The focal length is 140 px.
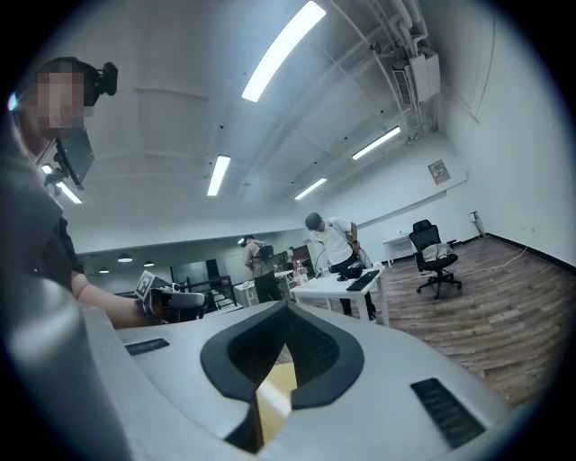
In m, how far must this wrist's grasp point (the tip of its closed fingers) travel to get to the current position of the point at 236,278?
9.144

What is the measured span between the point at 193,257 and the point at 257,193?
5.974 meters

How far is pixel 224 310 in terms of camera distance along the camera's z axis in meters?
3.527

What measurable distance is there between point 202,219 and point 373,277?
4.461m

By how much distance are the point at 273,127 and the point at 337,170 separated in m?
2.789

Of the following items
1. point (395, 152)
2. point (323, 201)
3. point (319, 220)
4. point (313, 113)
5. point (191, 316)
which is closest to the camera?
point (191, 316)

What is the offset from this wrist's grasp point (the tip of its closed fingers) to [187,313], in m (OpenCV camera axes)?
(-0.210, 0.135, 0.127)

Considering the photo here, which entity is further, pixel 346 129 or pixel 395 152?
pixel 395 152

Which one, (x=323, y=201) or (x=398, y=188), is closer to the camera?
(x=398, y=188)

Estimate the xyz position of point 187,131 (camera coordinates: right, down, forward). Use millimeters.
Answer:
(-1987, -1972, 2058)

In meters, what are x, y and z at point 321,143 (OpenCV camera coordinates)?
(0.943, -2.225, 3.152)

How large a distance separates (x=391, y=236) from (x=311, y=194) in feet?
12.024

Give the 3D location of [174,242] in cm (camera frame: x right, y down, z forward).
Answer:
(-320.9, 39.7, 327.8)

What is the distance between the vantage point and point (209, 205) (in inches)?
160.73

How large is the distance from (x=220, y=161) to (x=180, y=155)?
1.548 meters

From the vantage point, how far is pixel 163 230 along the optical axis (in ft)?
10.303

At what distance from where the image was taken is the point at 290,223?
580.1 centimetres

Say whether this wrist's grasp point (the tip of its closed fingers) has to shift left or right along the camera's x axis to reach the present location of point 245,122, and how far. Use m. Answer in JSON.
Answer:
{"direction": "left", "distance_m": 0.809}

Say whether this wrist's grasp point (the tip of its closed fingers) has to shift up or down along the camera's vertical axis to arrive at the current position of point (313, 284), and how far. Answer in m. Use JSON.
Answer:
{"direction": "down", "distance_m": 0.611}

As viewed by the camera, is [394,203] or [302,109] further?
[394,203]

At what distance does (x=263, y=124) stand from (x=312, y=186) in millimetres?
2229

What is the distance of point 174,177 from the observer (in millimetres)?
3075

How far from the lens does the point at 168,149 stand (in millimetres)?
2241

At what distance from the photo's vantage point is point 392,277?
101.75 inches

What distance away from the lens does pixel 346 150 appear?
320.1cm

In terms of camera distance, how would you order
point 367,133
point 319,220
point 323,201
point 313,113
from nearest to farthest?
point 319,220
point 313,113
point 367,133
point 323,201

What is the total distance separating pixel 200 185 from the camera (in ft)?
12.357
